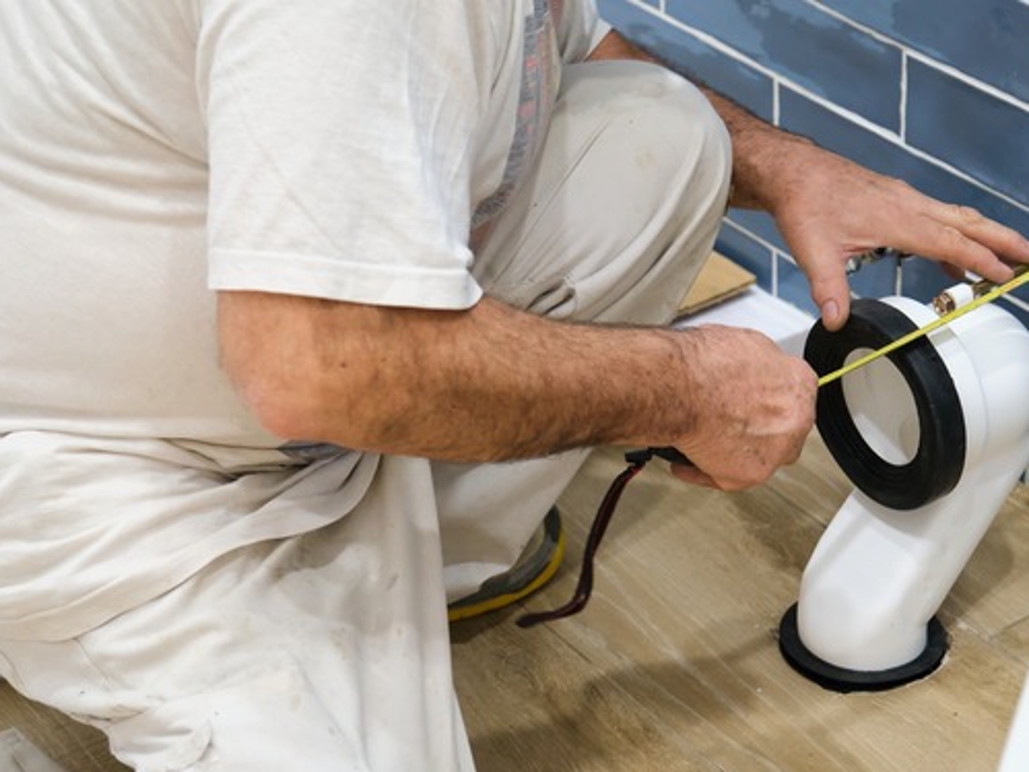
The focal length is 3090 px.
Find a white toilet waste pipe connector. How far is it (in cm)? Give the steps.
Location: (908, 484)
Edge pixels: (846, 690), (957, 318)
Span in pixels = sqrt((957 - 846)^2 + (690 - 318)^2) = 388 px
Physical span ≈ 26.7 cm
Depth = focal length * physical span / span in pixels = 3090 * 26.7 / 388 = 212.6 cm
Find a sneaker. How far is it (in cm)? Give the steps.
Location: (518, 572)
Edge pixels: (448, 620), (563, 533)
Span in pixels = sqrt((563 - 448)^2 + (620 - 533)^2) = 144 px
Physical span ≈ 10.8 cm
Depth = focal length * physical span / span in pixels = 3090 * 10.8 / 144 = 231.8 cm
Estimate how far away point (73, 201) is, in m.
1.835
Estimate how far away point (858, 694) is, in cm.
218.1
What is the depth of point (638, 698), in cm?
219.8
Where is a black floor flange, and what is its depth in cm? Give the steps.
Location: (852, 676)
Edge pixels: (782, 657), (943, 663)
Span in pixels = sqrt((943 - 782)^2 + (663 - 657)^2) = 161 px
Physical span ≈ 11.4 cm
Depth = focal length * physical span / span in pixels = 3090 * 11.4 / 161 = 218.8 cm
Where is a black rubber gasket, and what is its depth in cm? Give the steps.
Location: (928, 407)
Edge pixels: (850, 304), (928, 500)
Span in pixels = sqrt((928 - 850)^2 + (500 - 304)^2) = 211 px
Physical span ≈ 14.1 cm
Depth = focal length * physical span / span in pixels = 3090 * 14.1 / 211 = 206.5 cm
